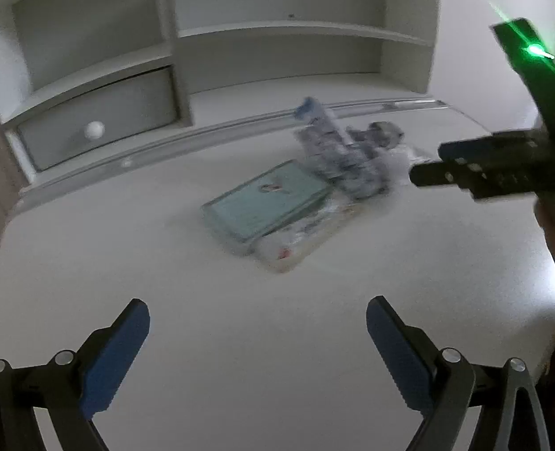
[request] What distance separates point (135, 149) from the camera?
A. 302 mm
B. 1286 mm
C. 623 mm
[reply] A.
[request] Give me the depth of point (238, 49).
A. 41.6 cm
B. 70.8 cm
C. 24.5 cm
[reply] A.
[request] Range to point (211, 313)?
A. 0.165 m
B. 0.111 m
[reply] A.
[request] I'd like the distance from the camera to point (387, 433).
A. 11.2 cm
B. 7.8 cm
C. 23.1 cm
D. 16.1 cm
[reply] A.
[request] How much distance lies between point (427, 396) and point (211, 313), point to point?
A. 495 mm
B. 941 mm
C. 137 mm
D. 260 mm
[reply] C.
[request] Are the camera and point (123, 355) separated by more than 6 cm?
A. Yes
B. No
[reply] A.
